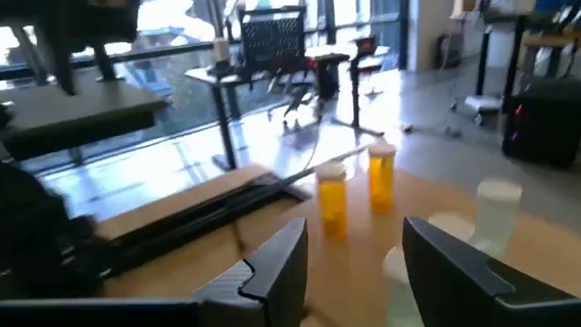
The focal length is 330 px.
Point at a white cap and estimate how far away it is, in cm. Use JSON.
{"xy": [330, 171], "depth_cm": 26.1}
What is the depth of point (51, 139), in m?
0.666
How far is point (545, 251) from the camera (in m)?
0.251
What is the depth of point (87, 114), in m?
0.721
